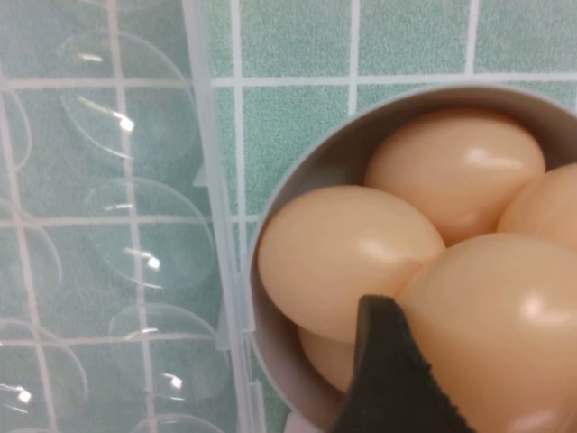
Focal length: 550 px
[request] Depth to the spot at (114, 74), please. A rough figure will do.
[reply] Roughly 179 mm
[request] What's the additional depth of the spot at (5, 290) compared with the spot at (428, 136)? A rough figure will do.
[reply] Roughly 42 mm
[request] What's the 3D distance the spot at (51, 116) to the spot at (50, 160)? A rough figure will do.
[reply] Roughly 15 mm
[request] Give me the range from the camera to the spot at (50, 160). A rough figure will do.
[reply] Roughly 188 mm
